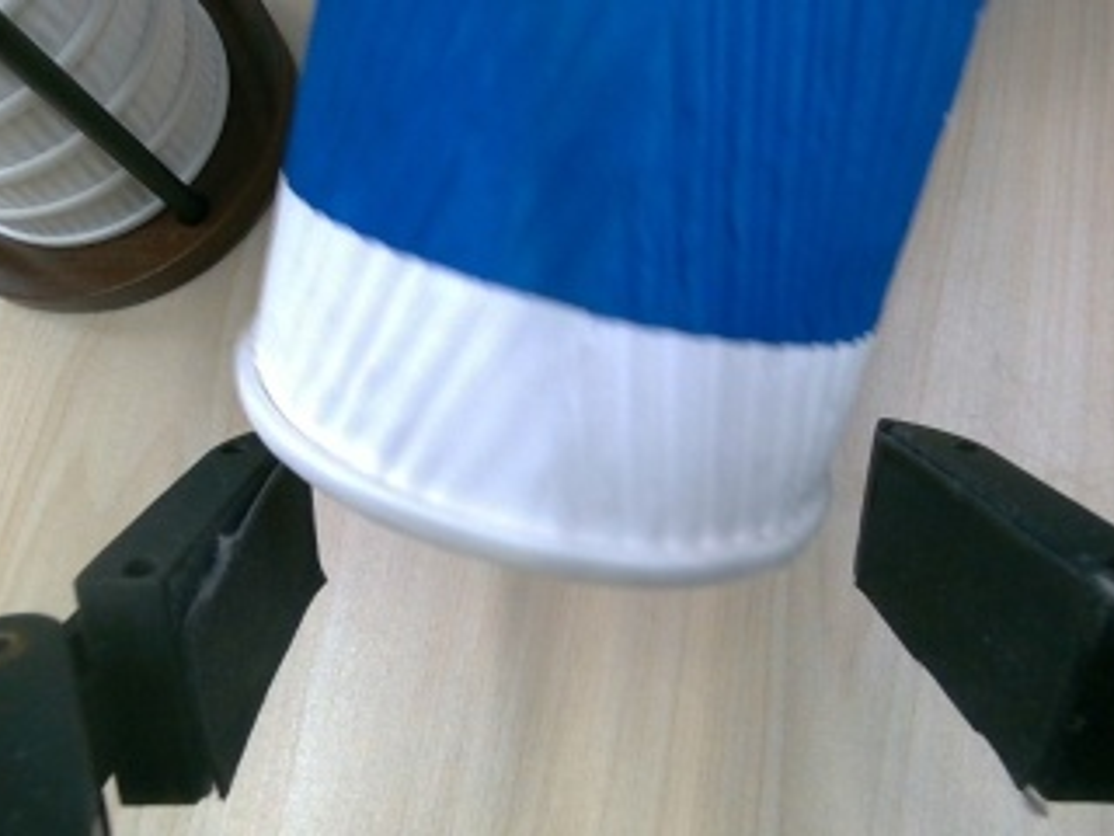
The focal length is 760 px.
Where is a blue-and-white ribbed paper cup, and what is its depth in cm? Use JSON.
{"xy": [600, 186], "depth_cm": 6.1}
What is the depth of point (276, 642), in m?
0.087
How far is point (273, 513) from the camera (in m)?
0.085
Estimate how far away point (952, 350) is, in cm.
18.0
